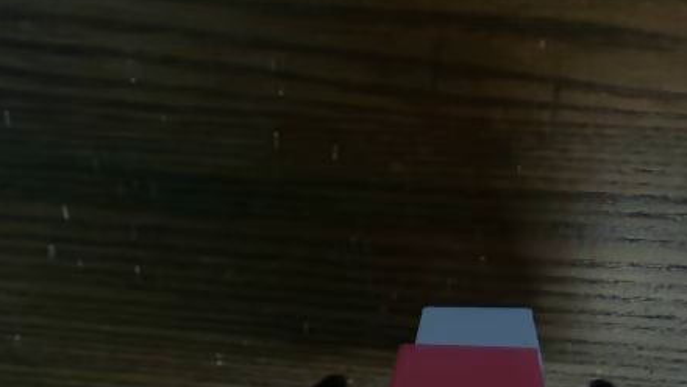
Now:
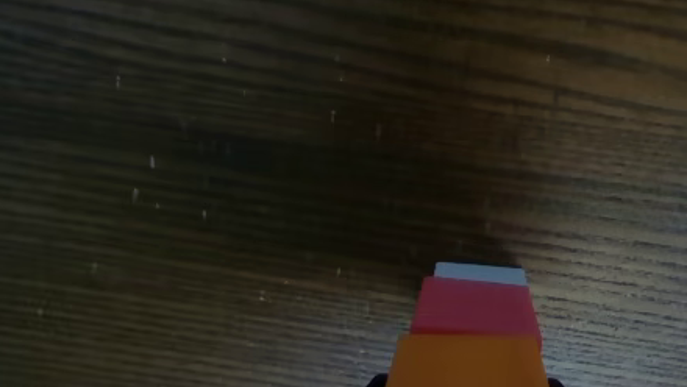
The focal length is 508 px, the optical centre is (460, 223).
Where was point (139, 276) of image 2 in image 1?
[72, 347]
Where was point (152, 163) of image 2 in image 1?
[65, 213]
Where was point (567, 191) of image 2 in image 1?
[579, 209]
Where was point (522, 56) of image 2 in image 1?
[508, 43]
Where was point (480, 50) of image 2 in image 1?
[453, 40]
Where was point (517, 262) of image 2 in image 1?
[523, 302]
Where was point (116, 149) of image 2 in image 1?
[19, 199]
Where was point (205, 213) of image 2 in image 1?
[137, 268]
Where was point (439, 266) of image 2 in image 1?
[426, 311]
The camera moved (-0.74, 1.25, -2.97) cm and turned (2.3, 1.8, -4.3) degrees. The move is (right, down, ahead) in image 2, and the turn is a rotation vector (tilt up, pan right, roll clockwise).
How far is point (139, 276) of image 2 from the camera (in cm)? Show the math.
Same point in image 1: (72, 347)
Lens distortion: small
Without the rotation = (72, 347) rotated by (-2.3, -1.8, 4.3) degrees = (33, 341)
Shift in x = 33 − 139 = -106 px
Pixels from centre = 33 − 460 = -427 px
Depth = (focal length × move right − pixels from centre × move ahead) ÷ shift = (508 × (-0.74) − (-427) × (-2.97)) ÷ (-106) = (-375.92 − 1268.19) ÷ (-106) = -1644.11 ÷ (-106) = 15.5 cm
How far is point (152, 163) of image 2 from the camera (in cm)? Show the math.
Same point in image 1: (65, 213)
Lens distortion: small
Without the rotation = (65, 213) rotated by (-2.3, -1.8, 4.3) degrees = (40, 202)
Shift in x = 40 − 152 = -112 px
Pixels from centre = 40 − 460 = -420 px
Depth = (focal length × move right − pixels from centre × move ahead) ÷ shift = (508 × (-0.74) − (-420) × (-2.97)) ÷ (-112) = (-375.92 − 1247.4) ÷ (-112) = -1623.32 ÷ (-112) = 14.5 cm
